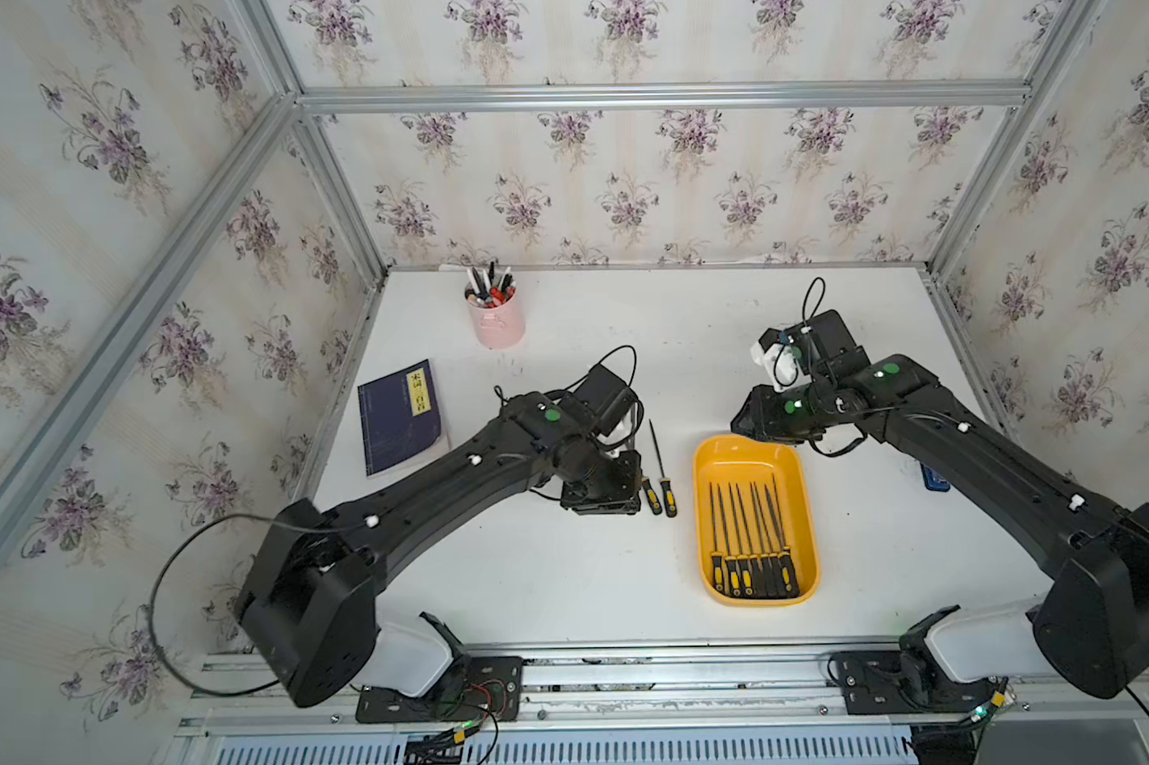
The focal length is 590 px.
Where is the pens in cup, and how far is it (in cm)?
(487, 290), 106.3 cm
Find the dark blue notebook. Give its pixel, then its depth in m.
(399, 408), 1.002 m
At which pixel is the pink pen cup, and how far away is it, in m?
(501, 326), 1.038 m
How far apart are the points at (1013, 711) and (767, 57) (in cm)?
96.1
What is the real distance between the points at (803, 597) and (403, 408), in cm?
68.8
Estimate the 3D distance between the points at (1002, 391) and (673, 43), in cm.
85.2
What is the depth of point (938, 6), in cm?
89.3
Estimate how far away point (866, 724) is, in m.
0.727
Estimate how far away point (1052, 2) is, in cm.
88.1
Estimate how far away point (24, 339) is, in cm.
55.8
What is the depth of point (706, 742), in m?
0.716
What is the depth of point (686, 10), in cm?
89.7
